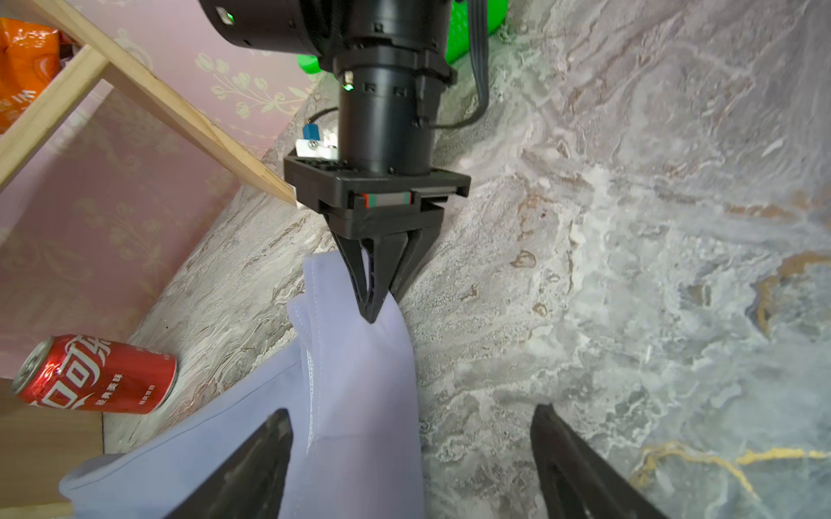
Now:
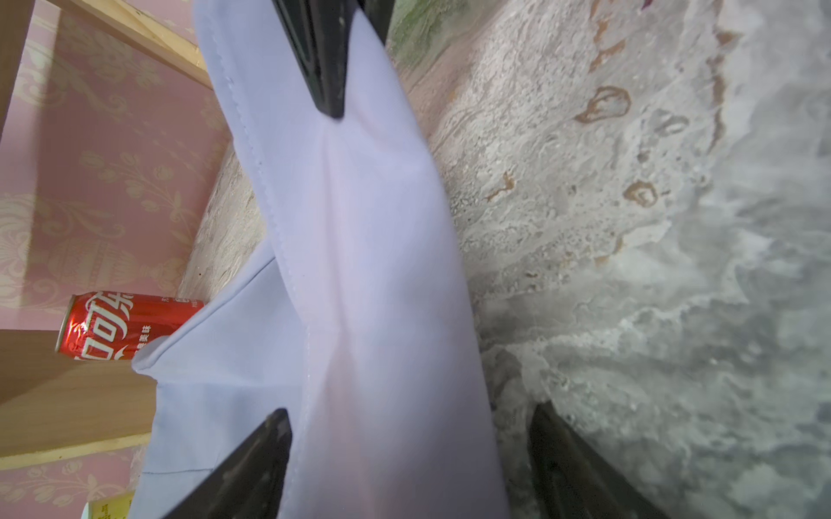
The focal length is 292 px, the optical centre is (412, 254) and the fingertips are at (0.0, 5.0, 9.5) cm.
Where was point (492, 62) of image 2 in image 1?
[466, 218]
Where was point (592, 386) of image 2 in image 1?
[517, 413]
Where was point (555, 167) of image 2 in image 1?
[499, 287]
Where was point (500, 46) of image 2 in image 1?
[470, 210]
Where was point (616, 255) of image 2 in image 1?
[529, 340]
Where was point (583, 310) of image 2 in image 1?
[513, 370]
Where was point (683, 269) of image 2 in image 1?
[558, 349]
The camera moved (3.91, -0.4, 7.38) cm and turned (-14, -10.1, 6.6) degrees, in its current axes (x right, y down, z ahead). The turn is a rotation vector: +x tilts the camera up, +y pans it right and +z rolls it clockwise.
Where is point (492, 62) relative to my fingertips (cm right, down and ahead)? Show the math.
Same point in image 1: (466, 218)
Lens distortion: small, but non-square pixels can throw off triangulation
Estimated depth ~ 14.1 cm
Right of the camera ~ 3.9 cm
Down from the camera ~ -8.7 cm
From the fingertips = (right, down, depth) - fingertips = (3.9, -8.7, 14.1) - (0.0, 5.0, 9.5) = (3.9, -13.7, 4.6) cm
Is that point where the fingertips would close? no
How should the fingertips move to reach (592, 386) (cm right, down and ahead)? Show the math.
Same point in image 1: (517, 413)
Lens distortion: small, but non-square pixels can throw off triangulation
Estimated depth ~ 9.0 cm
Right of the camera ~ 5.5 cm
Down from the camera ~ 3.8 cm
From the fingertips = (right, down, depth) - fingertips = (5.5, 3.8, 9.0) - (0.0, 5.0, 9.5) = (5.5, -1.2, -0.5) cm
Is that point where the fingertips would close? no
